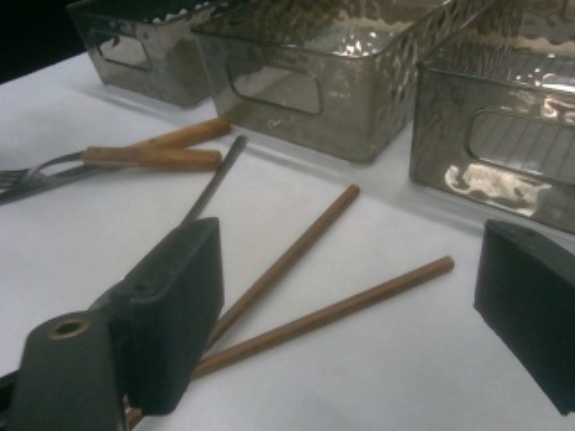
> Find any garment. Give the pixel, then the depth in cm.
not in the image
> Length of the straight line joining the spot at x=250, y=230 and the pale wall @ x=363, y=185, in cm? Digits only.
no pale wall in view
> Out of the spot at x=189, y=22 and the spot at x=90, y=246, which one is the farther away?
spot at x=189, y=22
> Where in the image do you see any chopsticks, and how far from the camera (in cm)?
x=338, y=311, 18.3 cm
